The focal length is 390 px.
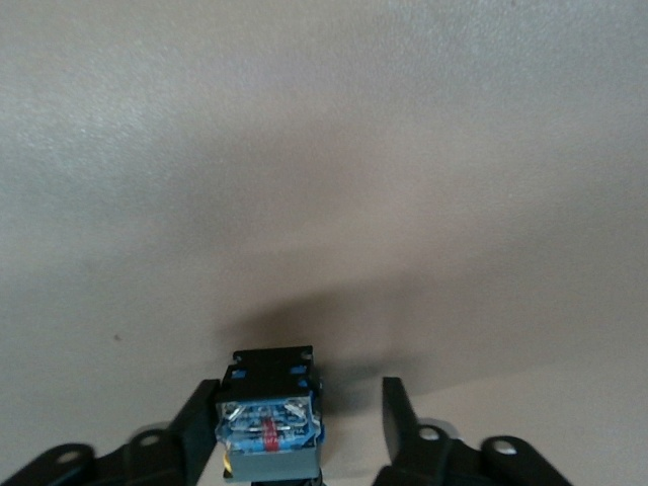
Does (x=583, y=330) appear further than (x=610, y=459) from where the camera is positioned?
No

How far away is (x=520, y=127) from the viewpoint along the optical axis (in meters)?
0.125

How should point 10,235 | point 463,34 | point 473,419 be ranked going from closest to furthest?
point 463,34, point 10,235, point 473,419

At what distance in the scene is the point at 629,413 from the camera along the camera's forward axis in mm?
168

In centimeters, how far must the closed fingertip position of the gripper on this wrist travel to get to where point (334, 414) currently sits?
1.7

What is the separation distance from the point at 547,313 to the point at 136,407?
172mm

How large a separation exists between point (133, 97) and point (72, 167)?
3.2cm

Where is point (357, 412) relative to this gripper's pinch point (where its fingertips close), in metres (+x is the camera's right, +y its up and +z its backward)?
(0.023, -0.009, -0.003)

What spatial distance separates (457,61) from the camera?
0.386 ft

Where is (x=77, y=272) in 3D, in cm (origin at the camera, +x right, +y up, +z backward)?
(-9.2, -0.9, -14.3)

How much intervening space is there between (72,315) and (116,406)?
45 mm

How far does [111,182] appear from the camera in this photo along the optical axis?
13.1 centimetres

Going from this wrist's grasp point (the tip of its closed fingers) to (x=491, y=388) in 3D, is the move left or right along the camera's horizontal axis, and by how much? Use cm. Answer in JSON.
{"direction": "right", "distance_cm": 7.9}

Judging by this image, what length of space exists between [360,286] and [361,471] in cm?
9.6

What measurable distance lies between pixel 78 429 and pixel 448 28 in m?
0.211

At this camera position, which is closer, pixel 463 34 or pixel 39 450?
pixel 463 34

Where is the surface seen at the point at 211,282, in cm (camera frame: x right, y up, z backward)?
(-4.3, -1.3, -14.5)

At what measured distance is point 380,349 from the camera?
0.156 meters

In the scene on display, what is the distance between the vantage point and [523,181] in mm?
131

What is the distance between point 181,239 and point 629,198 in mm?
156

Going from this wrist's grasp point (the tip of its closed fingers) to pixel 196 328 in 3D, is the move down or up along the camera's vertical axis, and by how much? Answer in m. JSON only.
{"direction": "up", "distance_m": 0.031}

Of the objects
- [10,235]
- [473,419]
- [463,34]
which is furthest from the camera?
[473,419]

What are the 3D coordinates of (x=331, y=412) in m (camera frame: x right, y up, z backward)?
(0.002, -0.071, -0.168)

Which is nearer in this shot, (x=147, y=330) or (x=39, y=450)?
(x=147, y=330)

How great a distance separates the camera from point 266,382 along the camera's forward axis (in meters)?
0.139

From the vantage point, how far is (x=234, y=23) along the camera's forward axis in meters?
0.114

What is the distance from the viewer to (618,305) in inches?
5.85
